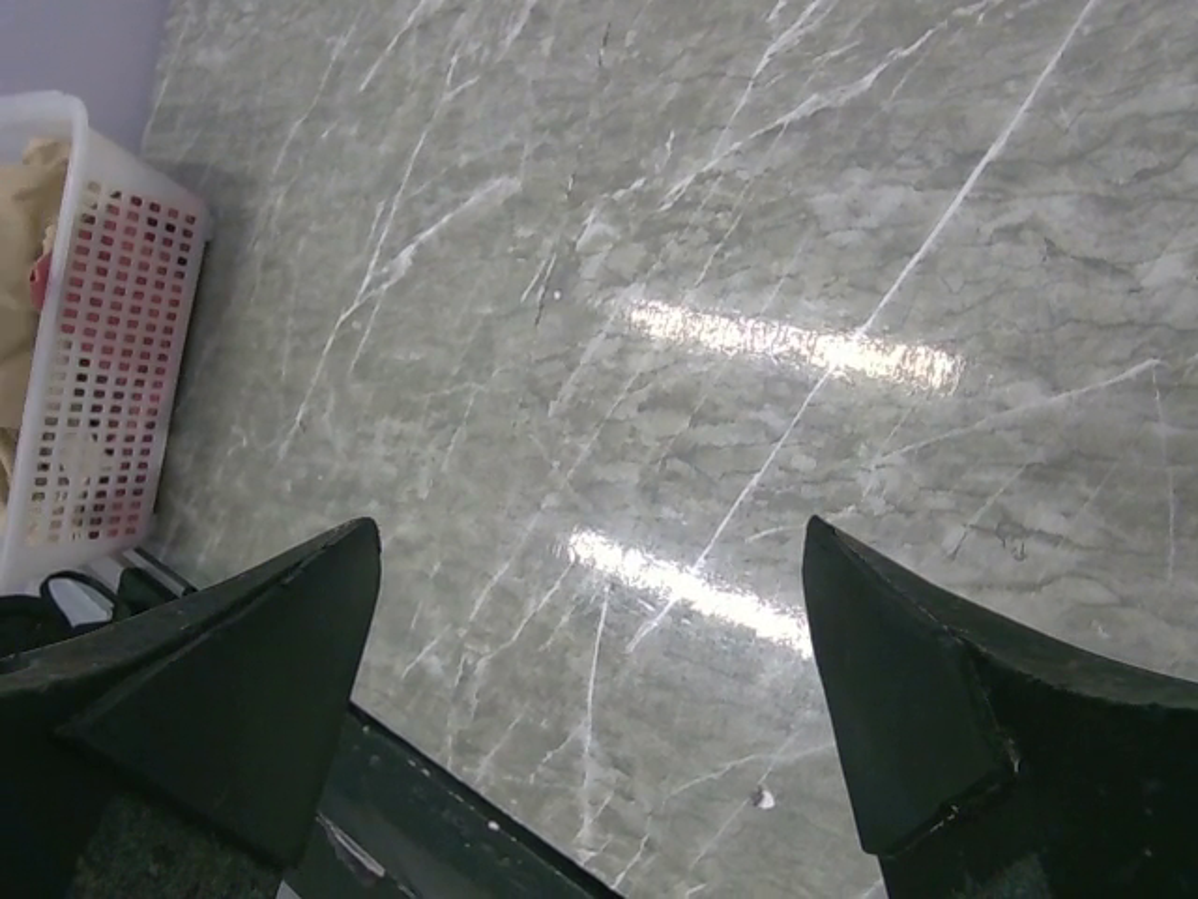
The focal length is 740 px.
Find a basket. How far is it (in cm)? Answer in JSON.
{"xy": [126, 257], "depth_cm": 50.1}
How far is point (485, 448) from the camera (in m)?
0.386
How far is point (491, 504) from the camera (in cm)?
38.2
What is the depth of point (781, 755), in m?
0.287
